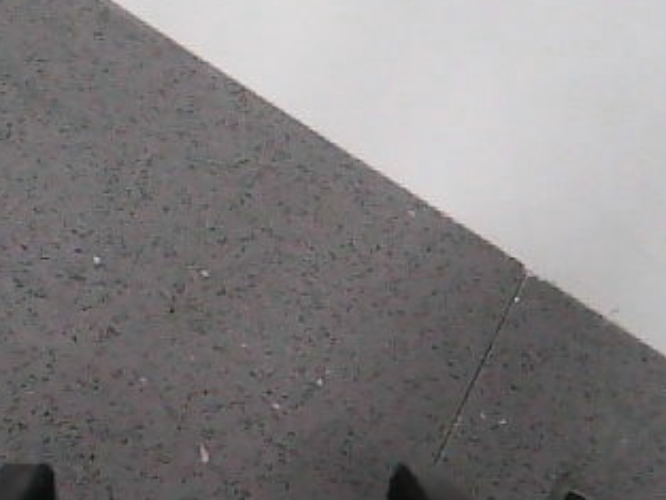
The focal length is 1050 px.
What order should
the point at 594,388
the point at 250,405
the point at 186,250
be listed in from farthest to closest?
1. the point at 594,388
2. the point at 186,250
3. the point at 250,405

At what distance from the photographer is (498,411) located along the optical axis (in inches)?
20.51

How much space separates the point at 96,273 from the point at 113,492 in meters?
0.106

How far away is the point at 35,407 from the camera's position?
440mm

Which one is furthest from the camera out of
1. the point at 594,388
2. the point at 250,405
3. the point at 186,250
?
the point at 594,388

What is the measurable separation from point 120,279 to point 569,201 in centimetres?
22.0

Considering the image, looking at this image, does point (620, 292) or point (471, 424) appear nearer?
point (471, 424)

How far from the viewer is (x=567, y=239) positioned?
549mm

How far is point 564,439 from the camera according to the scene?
52.5 centimetres

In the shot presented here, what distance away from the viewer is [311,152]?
56.9cm

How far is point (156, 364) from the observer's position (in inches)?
18.57

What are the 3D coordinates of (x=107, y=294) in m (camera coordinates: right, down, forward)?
(-0.103, 0.020, 0.482)

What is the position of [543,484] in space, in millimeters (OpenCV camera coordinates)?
(98, 110, 507)

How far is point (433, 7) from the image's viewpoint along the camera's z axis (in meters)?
0.489

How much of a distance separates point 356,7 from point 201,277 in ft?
0.483

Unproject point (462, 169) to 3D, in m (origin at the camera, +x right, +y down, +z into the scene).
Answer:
(0.066, -0.041, 0.548)

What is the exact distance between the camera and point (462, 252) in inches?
22.29

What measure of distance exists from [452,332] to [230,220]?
0.406 ft

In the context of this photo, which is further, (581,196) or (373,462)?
(581,196)

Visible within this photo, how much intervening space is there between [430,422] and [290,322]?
8.1 cm

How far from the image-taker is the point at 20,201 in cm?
49.2

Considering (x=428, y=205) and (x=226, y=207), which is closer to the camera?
(x=226, y=207)

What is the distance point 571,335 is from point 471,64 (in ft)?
0.502
